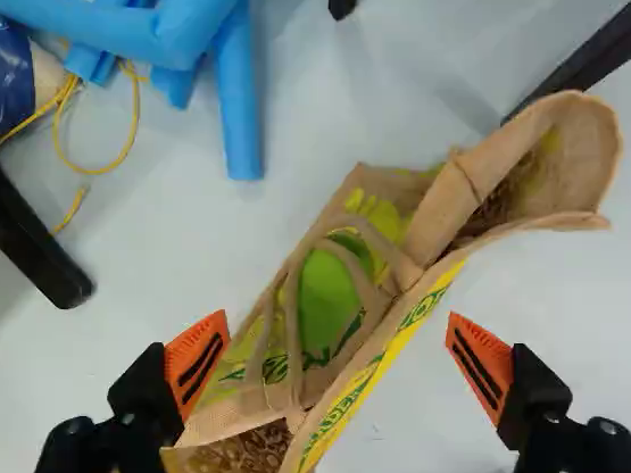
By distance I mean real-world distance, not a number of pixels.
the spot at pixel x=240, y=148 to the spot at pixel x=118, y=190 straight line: 26.5 cm.
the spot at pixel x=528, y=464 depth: 7.6 cm.
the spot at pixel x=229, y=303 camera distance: 50.8 cm.
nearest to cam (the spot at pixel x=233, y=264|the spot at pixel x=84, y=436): The spot at pixel x=84, y=436.
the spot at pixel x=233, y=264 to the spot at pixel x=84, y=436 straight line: 41.4 cm.
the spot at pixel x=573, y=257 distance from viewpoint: 43.8 cm.
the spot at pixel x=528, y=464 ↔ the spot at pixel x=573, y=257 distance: 53.1 cm.
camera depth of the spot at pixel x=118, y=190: 53.5 cm.
